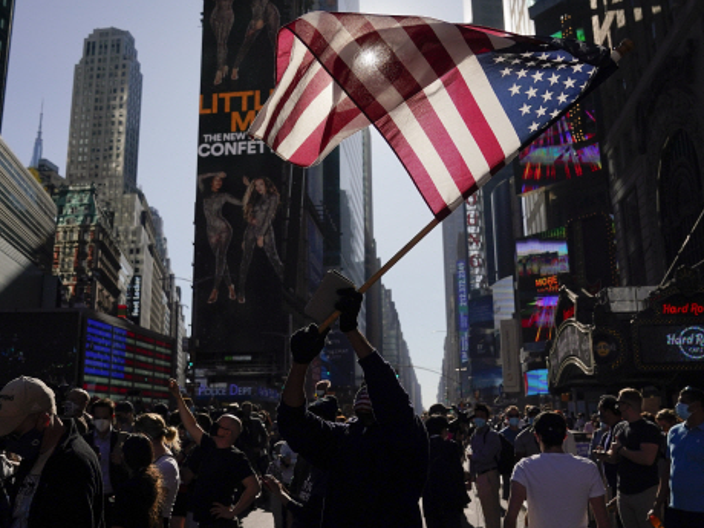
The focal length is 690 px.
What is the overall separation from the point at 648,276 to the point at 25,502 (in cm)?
4409

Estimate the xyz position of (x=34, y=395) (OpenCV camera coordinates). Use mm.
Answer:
(-1840, 763, 3897)

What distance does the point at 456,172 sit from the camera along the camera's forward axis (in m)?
5.63

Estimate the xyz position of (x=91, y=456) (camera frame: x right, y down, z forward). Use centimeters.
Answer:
(-148, 109, 383)

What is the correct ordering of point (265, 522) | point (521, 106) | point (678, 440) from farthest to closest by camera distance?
point (265, 522) > point (678, 440) > point (521, 106)

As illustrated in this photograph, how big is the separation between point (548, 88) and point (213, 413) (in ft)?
45.4

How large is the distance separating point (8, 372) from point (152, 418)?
75.1 m

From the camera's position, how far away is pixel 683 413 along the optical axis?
15396 mm

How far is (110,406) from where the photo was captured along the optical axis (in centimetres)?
901

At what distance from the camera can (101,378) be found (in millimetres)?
75578

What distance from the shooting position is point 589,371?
34205 mm

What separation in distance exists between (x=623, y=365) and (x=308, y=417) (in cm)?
3115

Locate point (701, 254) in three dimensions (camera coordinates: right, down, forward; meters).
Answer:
(17.15, -0.45, 35.10)

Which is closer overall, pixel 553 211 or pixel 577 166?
pixel 577 166

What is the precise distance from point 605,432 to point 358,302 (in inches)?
376

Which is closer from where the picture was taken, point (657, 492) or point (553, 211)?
point (657, 492)

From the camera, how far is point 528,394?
73044mm

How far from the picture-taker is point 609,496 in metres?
12.2

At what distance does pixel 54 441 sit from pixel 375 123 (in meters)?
3.38

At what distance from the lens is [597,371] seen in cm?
3314

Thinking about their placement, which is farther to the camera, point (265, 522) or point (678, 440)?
point (265, 522)

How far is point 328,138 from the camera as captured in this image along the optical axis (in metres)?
6.39

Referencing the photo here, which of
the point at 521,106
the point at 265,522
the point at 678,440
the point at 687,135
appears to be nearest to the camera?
the point at 521,106
